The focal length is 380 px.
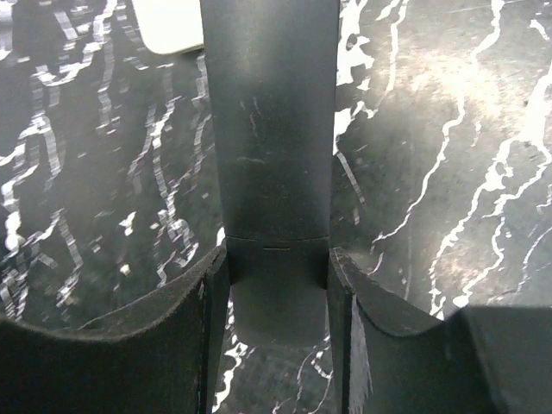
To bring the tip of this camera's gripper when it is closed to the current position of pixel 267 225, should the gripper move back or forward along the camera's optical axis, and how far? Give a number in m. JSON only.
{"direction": "back", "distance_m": 0.019}

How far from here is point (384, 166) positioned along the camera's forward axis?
0.200 meters

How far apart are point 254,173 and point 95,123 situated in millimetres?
172

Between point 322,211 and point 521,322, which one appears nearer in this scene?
point 521,322

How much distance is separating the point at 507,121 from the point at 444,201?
49 mm

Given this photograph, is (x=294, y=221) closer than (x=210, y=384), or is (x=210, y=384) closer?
(x=210, y=384)

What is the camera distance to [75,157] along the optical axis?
0.258 metres

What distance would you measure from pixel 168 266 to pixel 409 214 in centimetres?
15.9

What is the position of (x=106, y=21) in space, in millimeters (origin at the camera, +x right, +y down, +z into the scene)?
(-101, -110, 229)

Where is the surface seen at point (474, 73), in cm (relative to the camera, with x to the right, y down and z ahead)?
(9.7, -6.5, 17.7)

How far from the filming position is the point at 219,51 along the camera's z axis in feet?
0.354

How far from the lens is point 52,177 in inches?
10.54

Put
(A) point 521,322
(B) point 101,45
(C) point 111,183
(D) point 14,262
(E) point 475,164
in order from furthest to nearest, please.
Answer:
(D) point 14,262 > (C) point 111,183 > (B) point 101,45 > (E) point 475,164 > (A) point 521,322

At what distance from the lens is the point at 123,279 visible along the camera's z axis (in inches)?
10.63

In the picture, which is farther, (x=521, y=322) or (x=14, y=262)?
(x=14, y=262)

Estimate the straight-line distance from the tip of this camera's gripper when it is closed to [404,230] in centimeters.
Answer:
9.0

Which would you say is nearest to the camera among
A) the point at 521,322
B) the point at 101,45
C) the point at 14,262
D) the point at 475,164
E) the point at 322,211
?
the point at 521,322

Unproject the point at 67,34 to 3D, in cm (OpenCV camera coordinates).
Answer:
(-12.9, -10.6, 23.9)

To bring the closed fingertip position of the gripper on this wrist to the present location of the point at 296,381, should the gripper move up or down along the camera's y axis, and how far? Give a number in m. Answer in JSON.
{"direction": "down", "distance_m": 0.098}

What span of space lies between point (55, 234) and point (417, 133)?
256 millimetres

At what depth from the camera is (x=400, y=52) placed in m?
0.185

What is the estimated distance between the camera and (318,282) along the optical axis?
0.462ft

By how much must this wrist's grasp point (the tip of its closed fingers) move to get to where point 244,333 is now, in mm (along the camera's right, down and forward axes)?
(-14, 34, 7)

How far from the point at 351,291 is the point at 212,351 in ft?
0.140

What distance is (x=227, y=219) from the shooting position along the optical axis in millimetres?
132

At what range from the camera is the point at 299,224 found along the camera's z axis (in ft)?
0.422

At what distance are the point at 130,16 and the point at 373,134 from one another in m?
0.157
